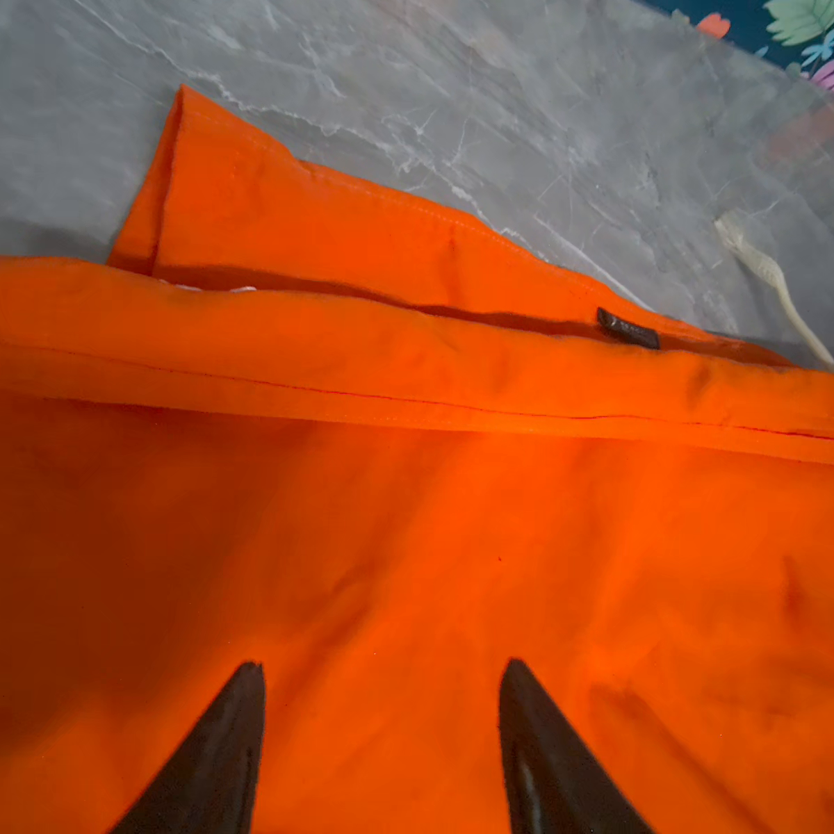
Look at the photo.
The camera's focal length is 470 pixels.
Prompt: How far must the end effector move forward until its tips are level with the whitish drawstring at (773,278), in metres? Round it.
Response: 0.26 m

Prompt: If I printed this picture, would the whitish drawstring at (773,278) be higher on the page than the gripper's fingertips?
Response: yes

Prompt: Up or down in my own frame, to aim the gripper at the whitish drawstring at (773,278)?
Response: up

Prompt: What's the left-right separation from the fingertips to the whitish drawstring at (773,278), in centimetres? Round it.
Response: 27 cm right

